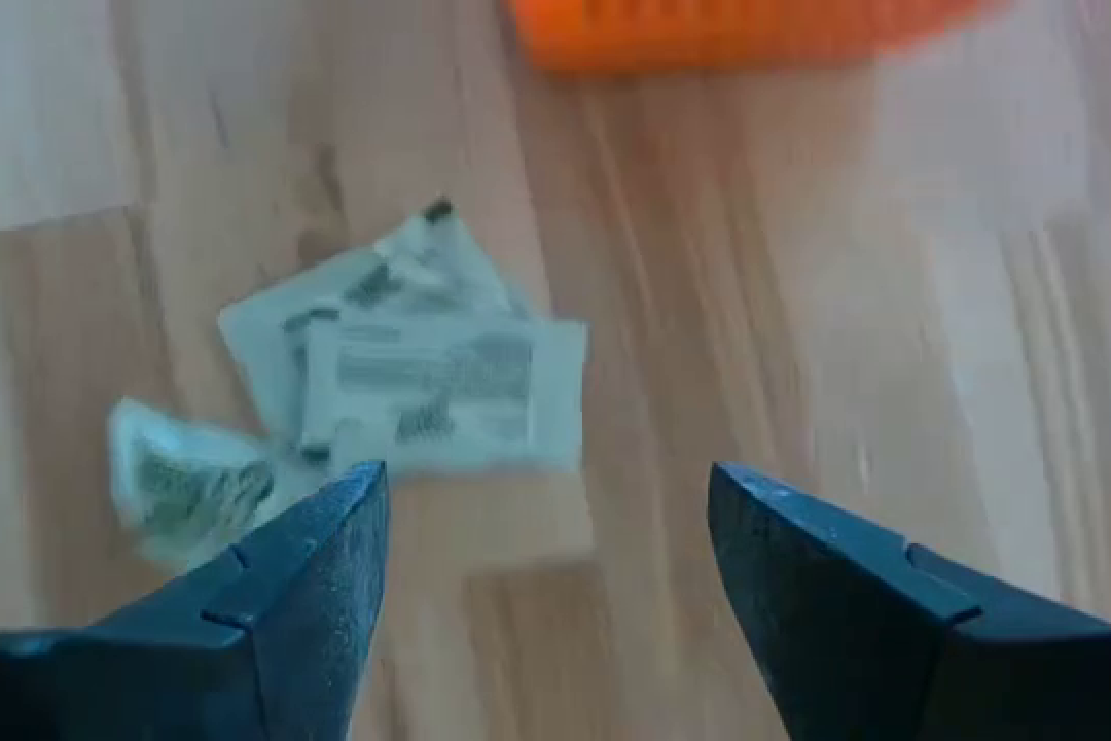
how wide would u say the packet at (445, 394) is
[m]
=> I'd estimate 0.036 meters.
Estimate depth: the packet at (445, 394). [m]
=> Looks like 0.155 meters.
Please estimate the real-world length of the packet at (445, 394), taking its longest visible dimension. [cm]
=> It's about 6.3 centimeters long.
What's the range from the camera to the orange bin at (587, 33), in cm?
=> Estimated at 13.2 centimeters.
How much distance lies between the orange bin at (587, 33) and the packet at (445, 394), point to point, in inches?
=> Around 3.2 inches.
